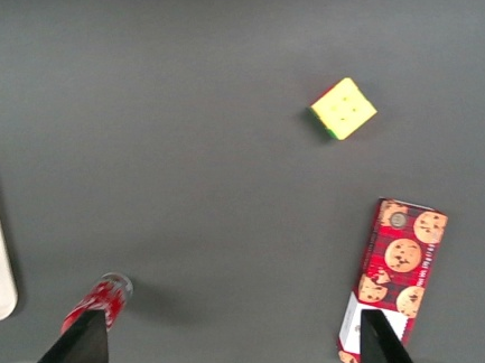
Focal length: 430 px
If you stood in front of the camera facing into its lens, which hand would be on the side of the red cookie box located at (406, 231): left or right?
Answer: left
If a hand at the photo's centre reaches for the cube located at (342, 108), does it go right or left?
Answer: right
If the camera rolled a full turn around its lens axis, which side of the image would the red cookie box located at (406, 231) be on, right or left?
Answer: right
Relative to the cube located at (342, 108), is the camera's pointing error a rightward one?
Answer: no
